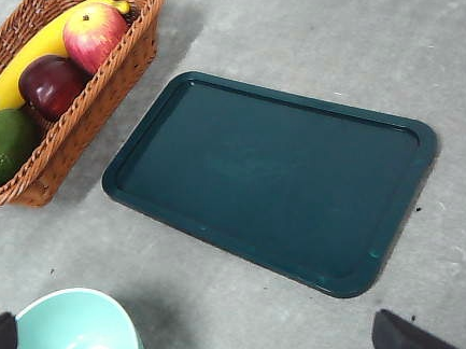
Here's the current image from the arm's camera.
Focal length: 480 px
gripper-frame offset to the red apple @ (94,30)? Left: 0.100 m, up: 0.063 m, forward: 0.413 m
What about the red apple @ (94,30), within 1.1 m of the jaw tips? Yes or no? Yes
